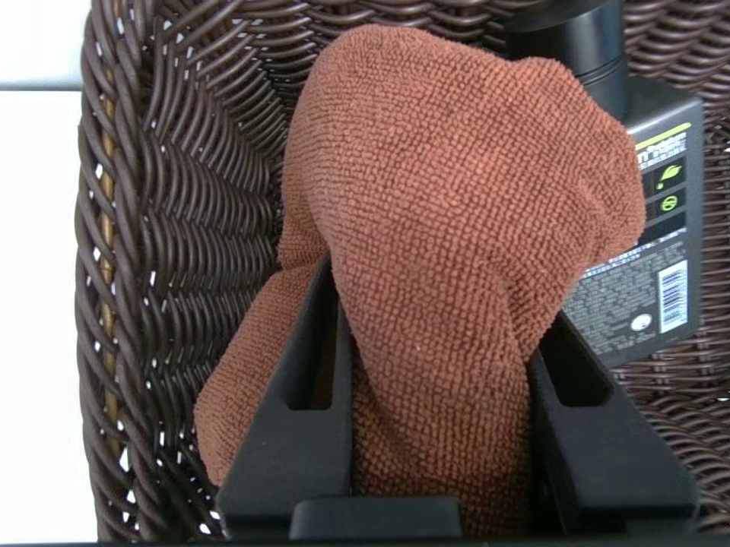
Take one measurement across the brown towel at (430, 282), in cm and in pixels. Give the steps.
Physical size ≈ 7.4 cm
Endpoints: (361, 488), (505, 60)
Size in the image = sqrt((505 - 361)^2 + (488 - 60)^2) = 452 px
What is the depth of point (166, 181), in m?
0.149
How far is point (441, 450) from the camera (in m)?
0.075
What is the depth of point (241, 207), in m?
0.196
